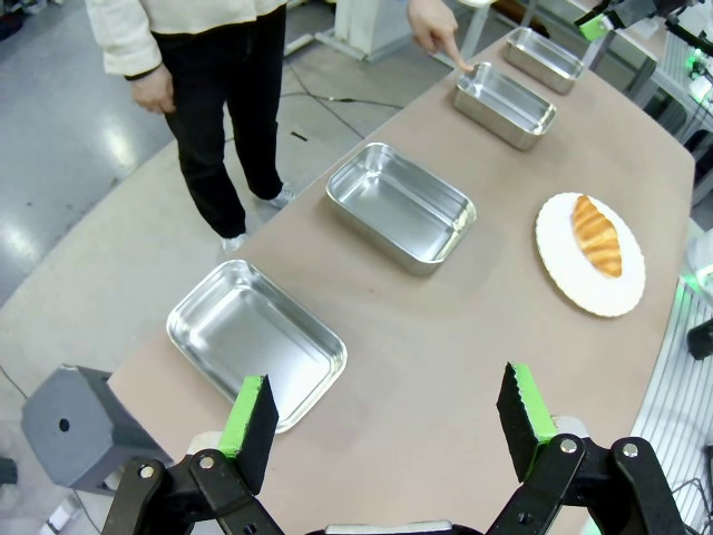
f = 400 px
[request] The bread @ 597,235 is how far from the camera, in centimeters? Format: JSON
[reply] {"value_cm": 55.2}
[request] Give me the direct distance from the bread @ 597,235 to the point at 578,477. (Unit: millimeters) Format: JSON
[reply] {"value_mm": 576}
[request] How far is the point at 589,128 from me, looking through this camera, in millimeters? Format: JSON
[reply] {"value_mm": 727}
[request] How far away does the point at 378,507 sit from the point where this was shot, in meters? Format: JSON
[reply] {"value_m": 0.406}
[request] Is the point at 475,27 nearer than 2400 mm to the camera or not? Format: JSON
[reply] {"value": true}
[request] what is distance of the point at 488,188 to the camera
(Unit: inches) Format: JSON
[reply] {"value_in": 24.2}
